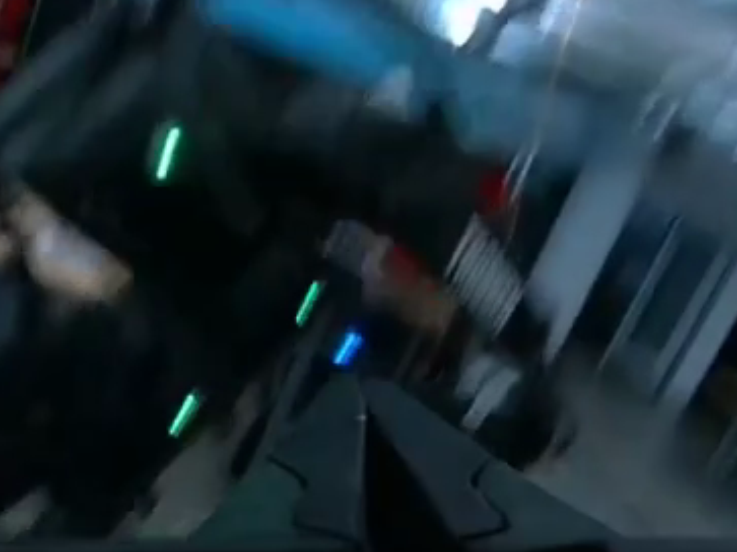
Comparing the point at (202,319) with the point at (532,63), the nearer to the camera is the point at (202,319).
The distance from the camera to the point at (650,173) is 14 feet.
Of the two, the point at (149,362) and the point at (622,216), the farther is the point at (622,216).
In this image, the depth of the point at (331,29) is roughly 13 feet.
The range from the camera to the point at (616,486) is 12 feet.
